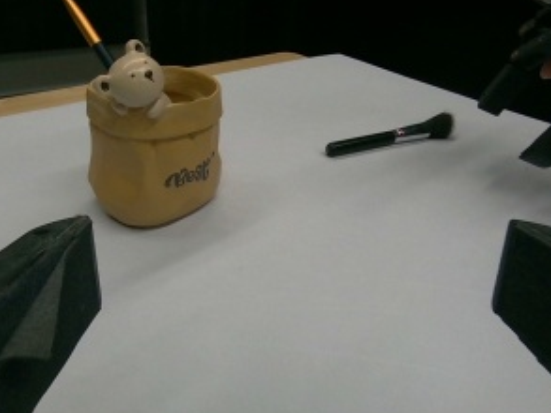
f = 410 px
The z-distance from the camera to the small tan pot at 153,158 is 22 centimeters.
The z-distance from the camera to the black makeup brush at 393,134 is 38 centimeters.
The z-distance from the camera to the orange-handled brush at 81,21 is 23 centimeters.
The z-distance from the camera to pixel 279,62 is 58 centimeters.
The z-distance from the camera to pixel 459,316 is 22 centimeters.
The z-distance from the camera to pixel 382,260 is 25 centimeters.
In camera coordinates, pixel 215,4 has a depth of 215 centimeters.
